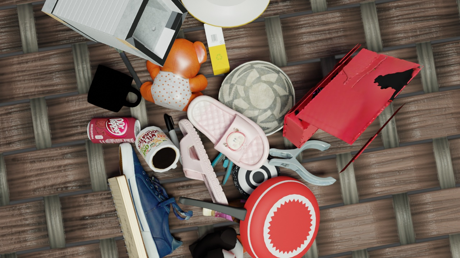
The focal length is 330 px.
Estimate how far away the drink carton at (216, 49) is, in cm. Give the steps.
Opposite edges: (212, 25), (222, 73)
True size parallel to the image plane ≈ 12.2 cm
Size in pixels = √((222 - 212)² + (73 - 25)²) = 49 px
Distance = focal length × true size / size in pixels = 330 × 12.2 / 49 = 82.2 cm
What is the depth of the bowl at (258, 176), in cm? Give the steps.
Opposite edges: (240, 193), (278, 166)
True size parallel to the image plane ≈ 11.3 cm
Size in pixels = √((278 - 240)² + (193 - 166)²) = 47 px
Distance = focal length × true size / size in pixels = 330 × 11.3 / 47 = 79.3 cm
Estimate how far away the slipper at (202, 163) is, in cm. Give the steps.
Opposite edges: (180, 120), (216, 203)
True size parallel to the image plane ≈ 21.3 cm
Size in pixels = √((216 - 180)² + (203 - 120)²) = 90 px
Distance = focal length × true size / size in pixels = 330 × 21.3 / 90 = 78.1 cm
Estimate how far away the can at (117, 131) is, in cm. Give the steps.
Opposite edges: (86, 130), (140, 129)
True size parallel to the image plane ≈ 13.2 cm
Size in pixels = √((140 - 86)² + (130 - 129)²) = 54 px
Distance = focal length × true size / size in pixels = 330 × 13.2 / 54 = 80.7 cm
